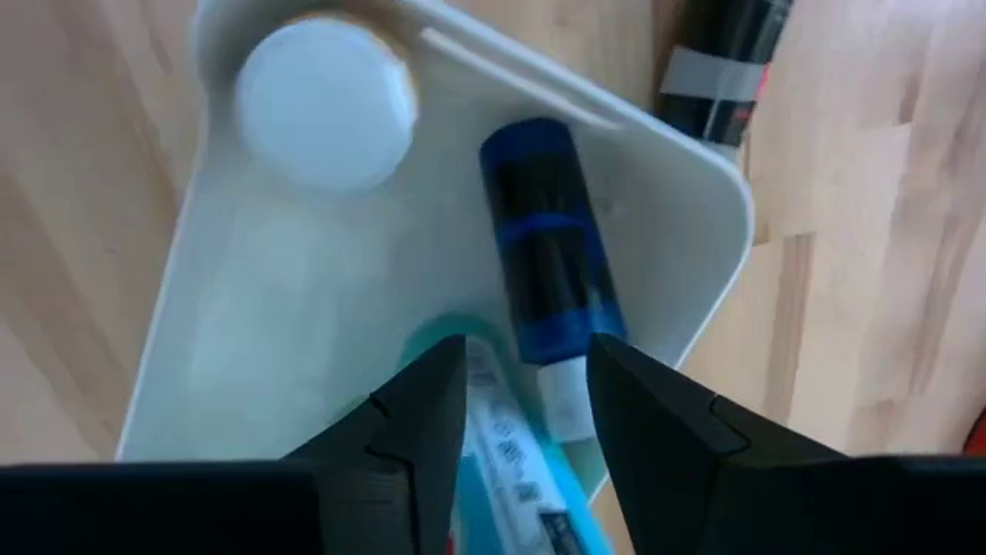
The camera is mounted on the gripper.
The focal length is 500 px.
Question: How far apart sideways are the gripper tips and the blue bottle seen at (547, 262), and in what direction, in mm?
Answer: right by 6 mm

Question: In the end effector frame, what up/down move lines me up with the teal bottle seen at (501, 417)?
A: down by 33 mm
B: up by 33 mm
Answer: A

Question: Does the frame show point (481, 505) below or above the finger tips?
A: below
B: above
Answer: A

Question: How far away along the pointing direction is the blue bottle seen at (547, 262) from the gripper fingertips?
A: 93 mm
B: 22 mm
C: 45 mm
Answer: C

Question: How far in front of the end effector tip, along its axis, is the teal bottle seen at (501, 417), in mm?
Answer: 24 mm

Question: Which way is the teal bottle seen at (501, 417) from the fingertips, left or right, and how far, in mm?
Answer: left by 8 mm

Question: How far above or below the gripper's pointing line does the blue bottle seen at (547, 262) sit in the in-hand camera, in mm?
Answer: up by 6 mm

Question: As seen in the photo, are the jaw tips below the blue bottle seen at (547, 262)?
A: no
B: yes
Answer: B

